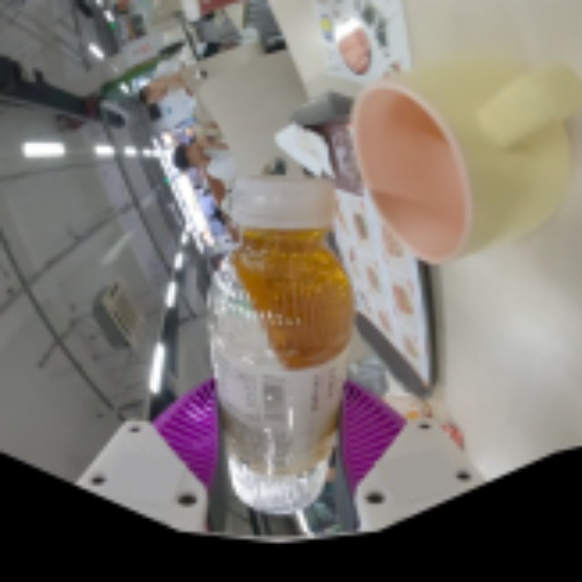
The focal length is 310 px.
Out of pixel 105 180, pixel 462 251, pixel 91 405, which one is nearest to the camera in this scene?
pixel 462 251

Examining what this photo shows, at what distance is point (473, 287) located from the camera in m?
0.24

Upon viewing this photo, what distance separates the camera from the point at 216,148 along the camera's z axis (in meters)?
2.10

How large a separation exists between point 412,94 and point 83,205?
6408mm

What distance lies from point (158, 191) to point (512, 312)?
8.45 m

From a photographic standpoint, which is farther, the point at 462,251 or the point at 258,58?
the point at 258,58

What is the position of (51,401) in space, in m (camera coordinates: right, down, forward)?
(-2.920, 1.483, 2.803)

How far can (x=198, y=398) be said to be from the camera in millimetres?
123

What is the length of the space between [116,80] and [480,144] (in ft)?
24.52

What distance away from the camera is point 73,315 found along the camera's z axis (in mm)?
3838

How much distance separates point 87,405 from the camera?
3.49 metres

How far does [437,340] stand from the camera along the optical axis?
0.35 m

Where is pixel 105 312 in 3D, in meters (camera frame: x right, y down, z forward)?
(-2.516, 0.349, 3.717)

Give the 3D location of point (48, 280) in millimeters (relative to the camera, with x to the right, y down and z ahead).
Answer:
(-3443, -52, 3440)

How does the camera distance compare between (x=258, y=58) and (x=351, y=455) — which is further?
(x=258, y=58)

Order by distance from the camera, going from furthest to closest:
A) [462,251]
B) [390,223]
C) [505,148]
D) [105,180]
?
[105,180] > [390,223] > [462,251] > [505,148]

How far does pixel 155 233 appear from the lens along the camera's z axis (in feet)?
24.25

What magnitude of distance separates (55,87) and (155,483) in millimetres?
6425

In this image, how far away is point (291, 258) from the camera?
98 millimetres

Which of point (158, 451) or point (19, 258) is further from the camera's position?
point (19, 258)

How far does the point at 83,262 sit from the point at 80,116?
312.3cm

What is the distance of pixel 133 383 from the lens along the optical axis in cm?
461.6

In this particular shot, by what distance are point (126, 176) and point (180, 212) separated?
175.8cm
